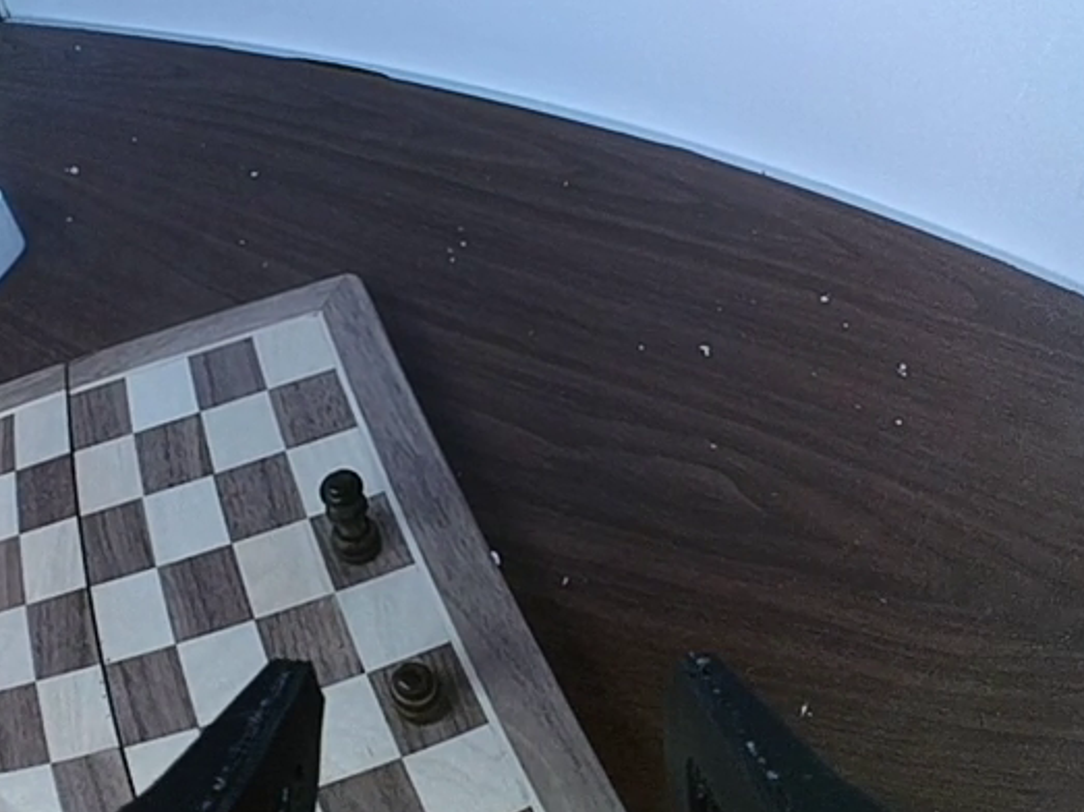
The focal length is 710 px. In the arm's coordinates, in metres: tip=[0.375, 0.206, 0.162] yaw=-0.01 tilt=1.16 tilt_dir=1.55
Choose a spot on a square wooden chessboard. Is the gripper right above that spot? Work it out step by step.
Square wooden chessboard: pixel (133, 554)
Where the gripper would land: (488, 777)
Offset right in the picture ≈ -0.130 m
Offset up in the picture ≈ 0.069 m
Picture right, in the arm's axes = (cos(yaw), sin(yaw)) = (cos(-0.01), sin(-0.01)) = (1.000, -0.010)
Picture up, in the arm's axes = (-sin(yaw), cos(yaw)) = (0.010, 1.000)
Move = offset right * picture right + offset up * picture up = -0.130 * (1.000, -0.010) + 0.069 * (0.010, 1.000) = (-0.129, 0.070) m
Target = tip + move = (0.375, 0.206) + (-0.129, 0.070) = (0.246, 0.276) m
Length of the move = sqrt((-0.129)^2 + 0.070^2) = 0.147 m
Lined up (within 0.02 m)? 0.147 >= 0.02, so no
